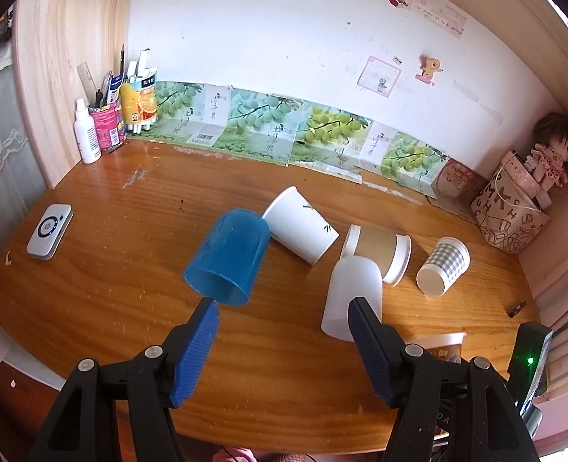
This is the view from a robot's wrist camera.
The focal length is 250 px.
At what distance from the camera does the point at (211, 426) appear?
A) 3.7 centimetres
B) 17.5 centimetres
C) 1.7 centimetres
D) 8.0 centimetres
B
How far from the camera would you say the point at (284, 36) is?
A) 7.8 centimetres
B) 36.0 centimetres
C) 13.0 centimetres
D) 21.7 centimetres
B
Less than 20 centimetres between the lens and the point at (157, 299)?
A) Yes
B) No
B
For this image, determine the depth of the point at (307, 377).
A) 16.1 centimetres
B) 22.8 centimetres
B
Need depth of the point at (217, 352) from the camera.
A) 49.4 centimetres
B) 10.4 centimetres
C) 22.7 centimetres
C
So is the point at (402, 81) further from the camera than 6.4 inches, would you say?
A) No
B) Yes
B
